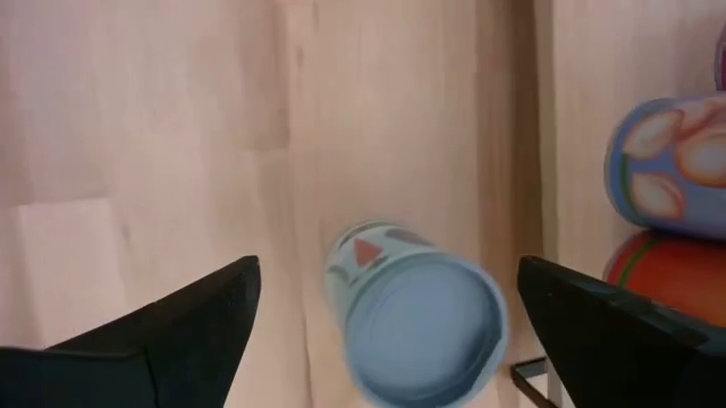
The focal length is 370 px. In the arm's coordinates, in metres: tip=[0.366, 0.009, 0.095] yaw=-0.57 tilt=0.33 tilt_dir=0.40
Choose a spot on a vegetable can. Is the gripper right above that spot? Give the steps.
Vegetable can: pixel (419, 308)
Spot straight below the gripper: (346, 223)
Offset right in the picture ≈ 0.015 m
Offset up in the picture ≈ -0.021 m
Picture right, in the arm's axes = (cos(yaw), sin(yaw)) = (cos(-0.57), sin(-0.57)) = (0.842, -0.540)
Picture up, in the arm's axes = (-sin(yaw), cos(yaw)) = (0.540, 0.842)
Move = offset right × picture right + offset up × picture up = 0.015 × (0.842, -0.540) + (-0.021) × (0.540, 0.842) = (0.001, -0.026) m
New position = tip + move = (0.366, 0.009) + (0.001, -0.026) = (0.367, -0.017) m
Distance to move = √(0.001² + (-0.026)²) = 0.026 m
Lined up (within 0.02 m)? 0.026 ≥ 0.02, so no
